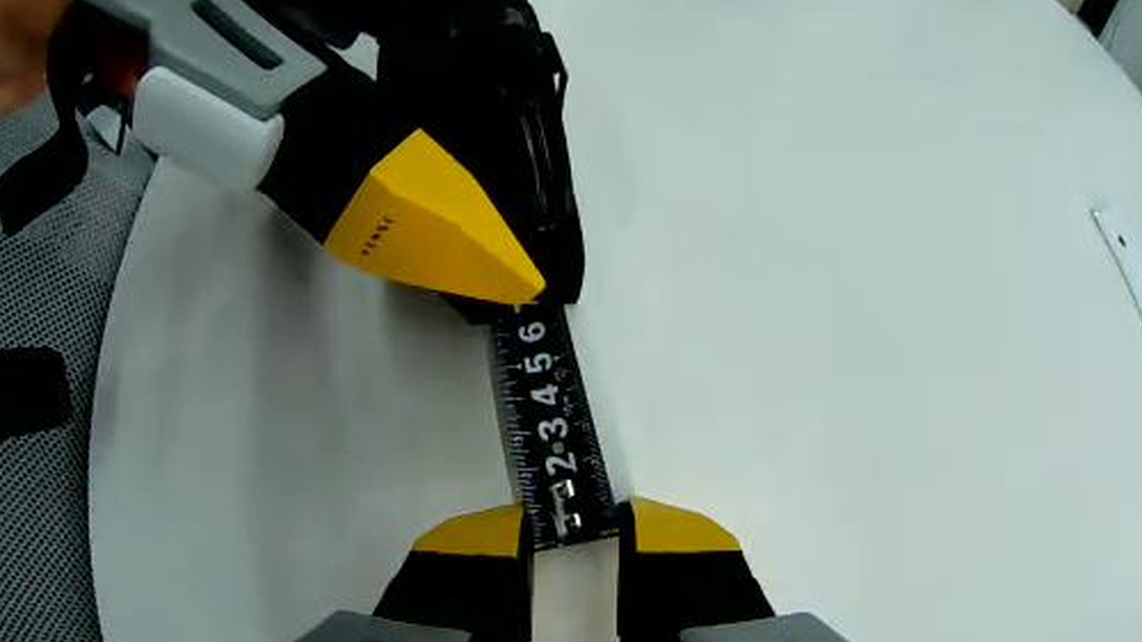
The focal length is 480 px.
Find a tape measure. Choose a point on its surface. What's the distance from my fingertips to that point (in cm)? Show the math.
Where the fingertips would meet: at (591, 485), depth ≈ 12.5 cm
Tape measure: at (553, 448), depth ≈ 11.5 cm
Ahead = object depth - fingertip depth = 11.5 - 12.5 = -1.0 cm
Right of the fingertips ≈ -1.0 cm
Down from the fingertips ≈ -1.6 cm
Distance = √(ahead² + right² + down²) = √((-1.0)² + (-1.0)² + (-1.6)²) = 2.1 cm
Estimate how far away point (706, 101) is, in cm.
20.5
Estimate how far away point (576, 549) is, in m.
0.121
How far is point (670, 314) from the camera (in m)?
0.156
